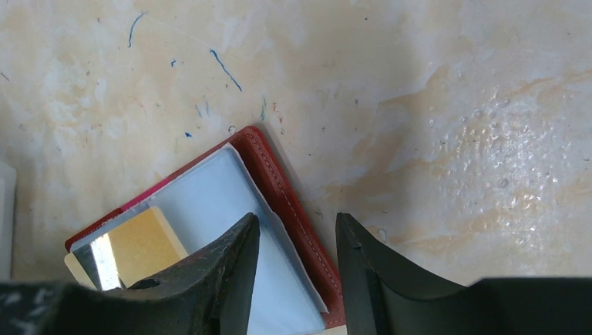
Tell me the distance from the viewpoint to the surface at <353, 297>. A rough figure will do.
The depth is 10 cm.
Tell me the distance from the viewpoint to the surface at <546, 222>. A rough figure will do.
The depth is 12 cm.
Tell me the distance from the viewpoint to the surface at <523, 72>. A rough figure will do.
The depth is 12 cm.
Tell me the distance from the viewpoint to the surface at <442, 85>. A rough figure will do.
The depth is 13 cm.
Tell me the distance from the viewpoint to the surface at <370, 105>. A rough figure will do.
The depth is 14 cm.
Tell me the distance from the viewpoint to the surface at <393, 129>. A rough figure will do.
The depth is 14 cm.
